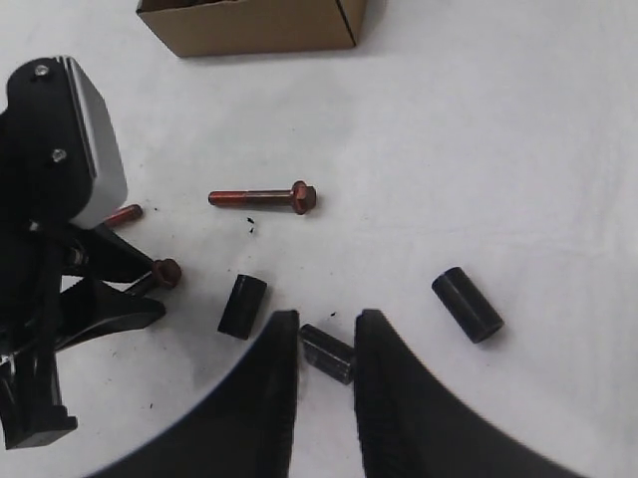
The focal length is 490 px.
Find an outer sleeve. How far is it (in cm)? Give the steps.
Pixel: (468, 306)
Edge pixels: (442, 274), (491, 336)
Span in the image = sqrt((491 - 442)^2 + (336 - 274)^2) = 79 px
Real span ≈ 3.6 cm
Depth = focal length * real span / span in the image = 490 * 3.6 / 79 = 22.3 cm
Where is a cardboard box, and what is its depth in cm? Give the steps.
Pixel: (250, 22)
Edge pixels: (149, 28), (361, 28)
Span in the image = 361 - 149 = 212 px
Real span ≈ 15.3 cm
Depth = focal length * real span / span in the image = 490 * 15.3 / 212 = 35.4 cm
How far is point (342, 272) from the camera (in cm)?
27.1
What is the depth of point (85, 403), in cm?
29.2
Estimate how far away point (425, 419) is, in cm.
7.3
